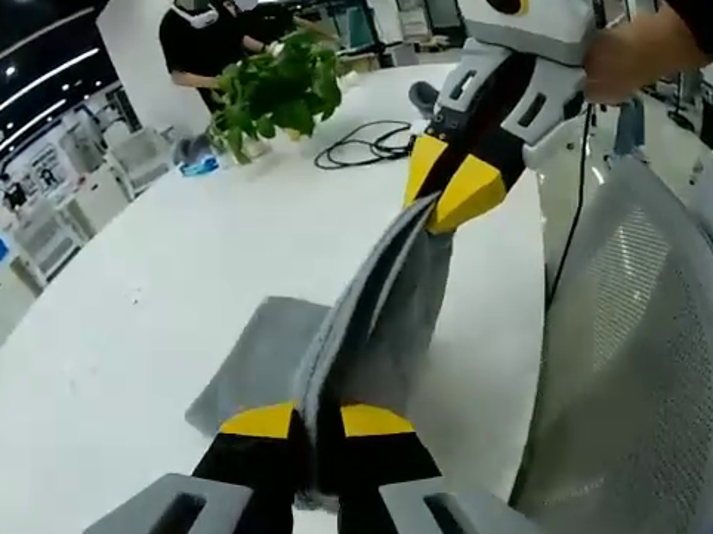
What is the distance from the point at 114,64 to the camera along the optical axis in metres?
2.388

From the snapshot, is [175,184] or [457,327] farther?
[175,184]

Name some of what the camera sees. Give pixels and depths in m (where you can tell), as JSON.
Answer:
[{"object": "grey towel", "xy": [370, 321], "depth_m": 0.127}, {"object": "potted plant", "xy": [275, 86], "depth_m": 0.588}, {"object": "white table", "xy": [161, 301], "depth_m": 0.442}, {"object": "mesh-backed chair", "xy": [642, 345]}]

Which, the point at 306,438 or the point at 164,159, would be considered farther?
the point at 164,159

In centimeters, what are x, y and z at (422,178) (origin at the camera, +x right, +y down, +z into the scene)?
(3.7, -4.9, 16.7)

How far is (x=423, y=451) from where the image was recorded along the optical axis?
0.238ft

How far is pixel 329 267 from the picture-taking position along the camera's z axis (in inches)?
16.39

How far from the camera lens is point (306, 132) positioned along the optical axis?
0.653 m

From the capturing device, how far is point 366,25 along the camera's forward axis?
4.497 feet

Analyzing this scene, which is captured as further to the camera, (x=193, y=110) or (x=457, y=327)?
(x=193, y=110)

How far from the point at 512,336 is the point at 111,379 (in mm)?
525

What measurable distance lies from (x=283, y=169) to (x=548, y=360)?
65.7 centimetres

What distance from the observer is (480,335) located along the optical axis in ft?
0.967

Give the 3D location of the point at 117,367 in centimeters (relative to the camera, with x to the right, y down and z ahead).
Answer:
(-35.4, 15.5, 35.3)

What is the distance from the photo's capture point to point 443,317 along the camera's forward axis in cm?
32.1

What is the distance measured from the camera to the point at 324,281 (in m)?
0.397

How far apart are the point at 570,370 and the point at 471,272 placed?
16.6 centimetres

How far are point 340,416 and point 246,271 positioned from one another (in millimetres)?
390
